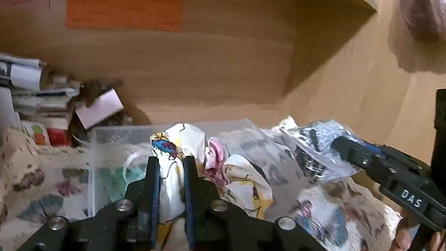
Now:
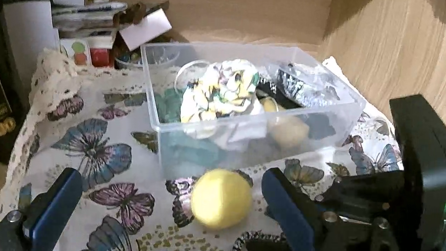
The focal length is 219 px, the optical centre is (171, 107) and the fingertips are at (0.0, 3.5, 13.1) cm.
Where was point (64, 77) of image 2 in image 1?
[26, 154]
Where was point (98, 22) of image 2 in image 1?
[53, 109]
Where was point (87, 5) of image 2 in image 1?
[43, 90]
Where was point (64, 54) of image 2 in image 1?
[26, 133]
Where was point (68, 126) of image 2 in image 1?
[31, 199]
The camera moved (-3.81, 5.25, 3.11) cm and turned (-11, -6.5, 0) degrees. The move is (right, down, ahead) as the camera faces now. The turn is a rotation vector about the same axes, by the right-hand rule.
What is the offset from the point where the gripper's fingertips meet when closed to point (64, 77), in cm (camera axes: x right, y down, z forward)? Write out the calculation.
Match in image 1: (26, 154)
Lens distortion: too large to triangulate
Depth ≈ 24.6 cm
Right of the camera ≈ -13.3 cm
Down from the camera ≈ -3.7 cm
Offset = (right, down, depth) - fingertips = (-13.3, -3.7, 24.6) - (0.0, 3.5, 13.1) = (-13.3, -7.2, 11.5) cm
Between the fingers? no
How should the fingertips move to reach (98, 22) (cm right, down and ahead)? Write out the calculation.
Match in image 1: (53, 109)
Lens distortion: too large to triangulate
Depth ≈ 24.6 cm
Right of the camera ≈ -9.1 cm
Down from the camera ≈ -10.5 cm
Offset = (right, down, depth) - fingertips = (-9.1, -10.5, 24.6) - (0.0, 3.5, 13.1) = (-9.1, -14.0, 11.5) cm
Between the fingers? no
